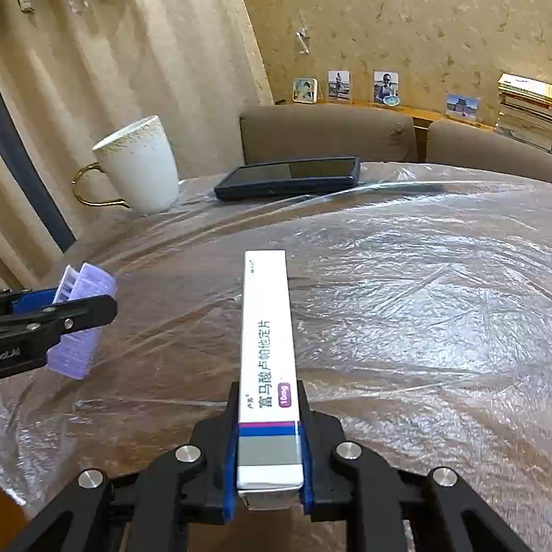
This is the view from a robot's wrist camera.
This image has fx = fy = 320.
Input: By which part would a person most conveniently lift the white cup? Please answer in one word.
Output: Handle
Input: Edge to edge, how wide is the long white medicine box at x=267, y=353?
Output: 2.0cm
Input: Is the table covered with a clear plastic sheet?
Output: Yes, it is.
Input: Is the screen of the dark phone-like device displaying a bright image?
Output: No, it is dark.
